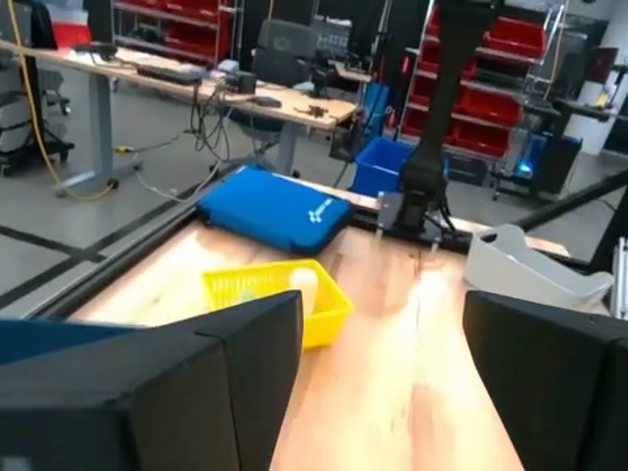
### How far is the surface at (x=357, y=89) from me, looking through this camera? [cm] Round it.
364 centimetres

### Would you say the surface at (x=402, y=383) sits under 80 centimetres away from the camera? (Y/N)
Y

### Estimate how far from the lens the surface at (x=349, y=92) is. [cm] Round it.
366 centimetres

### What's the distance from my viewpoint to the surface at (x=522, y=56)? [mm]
3319 millimetres

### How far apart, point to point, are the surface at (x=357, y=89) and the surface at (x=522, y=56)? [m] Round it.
1.37 metres

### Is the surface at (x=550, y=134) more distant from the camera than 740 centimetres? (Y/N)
N

